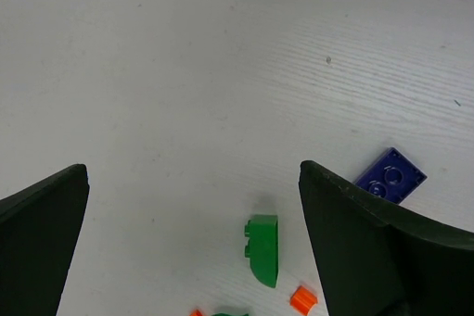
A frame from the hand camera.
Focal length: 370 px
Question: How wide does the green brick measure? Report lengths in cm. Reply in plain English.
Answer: Something like 2.6 centimetres.

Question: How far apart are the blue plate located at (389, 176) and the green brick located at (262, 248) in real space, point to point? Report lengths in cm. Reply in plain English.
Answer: Roughly 10.9 centimetres in a straight line.

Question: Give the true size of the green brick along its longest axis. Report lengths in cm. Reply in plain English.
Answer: 5.1 centimetres end to end.

